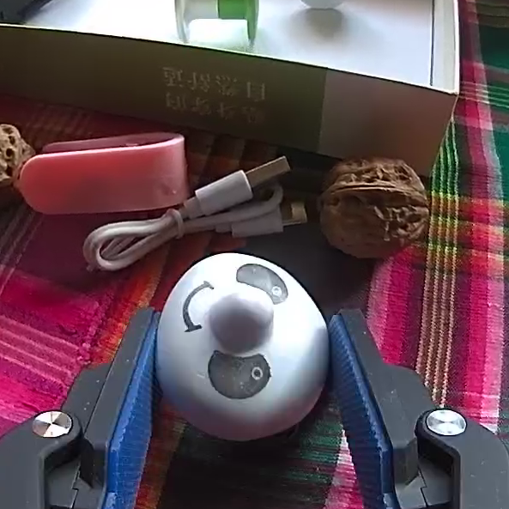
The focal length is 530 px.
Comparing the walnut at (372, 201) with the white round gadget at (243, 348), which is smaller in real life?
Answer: the walnut
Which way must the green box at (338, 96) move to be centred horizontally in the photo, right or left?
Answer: left
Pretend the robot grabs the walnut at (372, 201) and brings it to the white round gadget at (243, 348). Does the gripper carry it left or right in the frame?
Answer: left
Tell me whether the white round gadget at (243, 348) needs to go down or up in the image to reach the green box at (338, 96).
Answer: up
